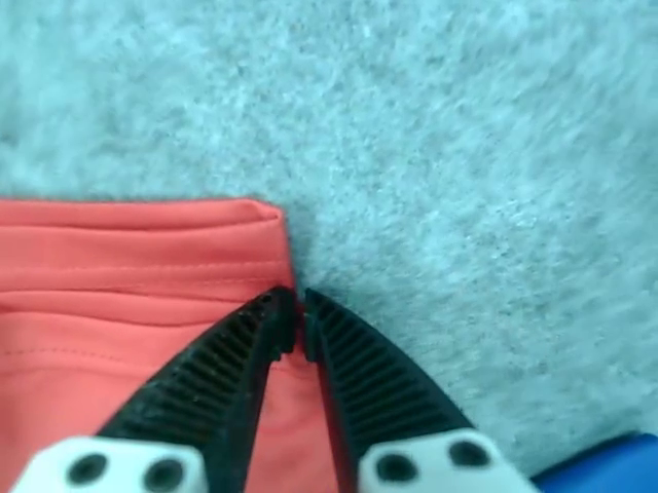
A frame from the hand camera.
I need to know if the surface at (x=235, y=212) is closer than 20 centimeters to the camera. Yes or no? Yes.
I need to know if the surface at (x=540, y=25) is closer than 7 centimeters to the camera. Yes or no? No.
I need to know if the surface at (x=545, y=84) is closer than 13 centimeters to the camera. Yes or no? Yes.
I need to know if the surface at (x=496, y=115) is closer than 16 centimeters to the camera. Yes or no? Yes.
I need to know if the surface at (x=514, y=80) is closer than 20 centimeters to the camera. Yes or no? Yes.
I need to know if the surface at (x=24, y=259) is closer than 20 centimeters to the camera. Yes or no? Yes.
